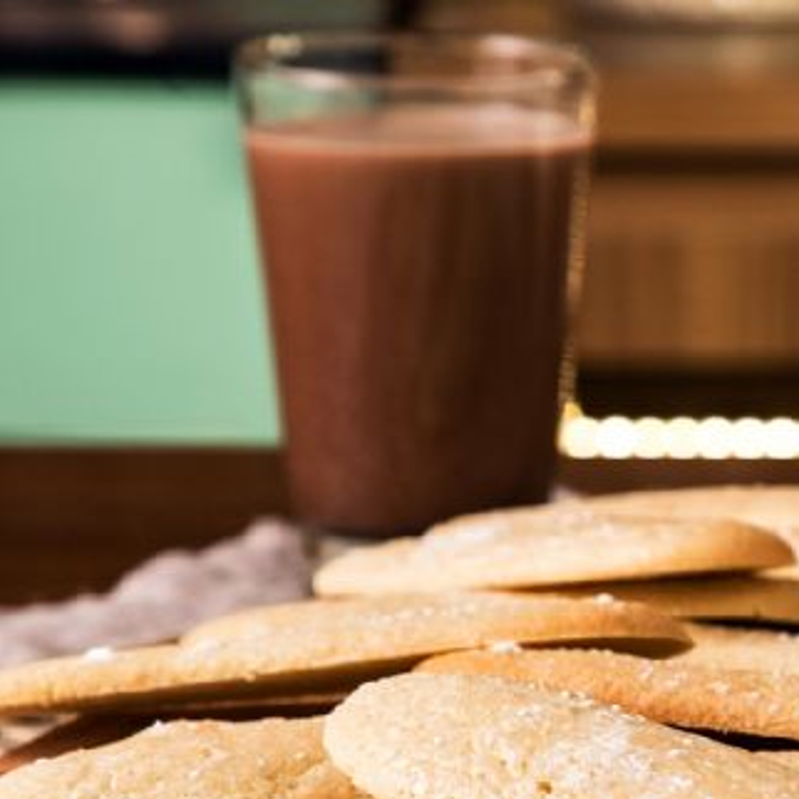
1. Jaw opening for the glass of chocolate milk? Use cm.
Approximately 7.4cm
2. Can you tell me which is farther away, the stack of cookies or the glass rim?
The glass rim
3. What is the longest measurement of the glass rim? Use cm.
Approximately 8.6cm
4. How far back from the lens is the glass of chocolate milk? Use cm.
Approximately 87.9cm
5. Need the glass of chocolate milk's length. Use cm.
Approximately 11.6cm
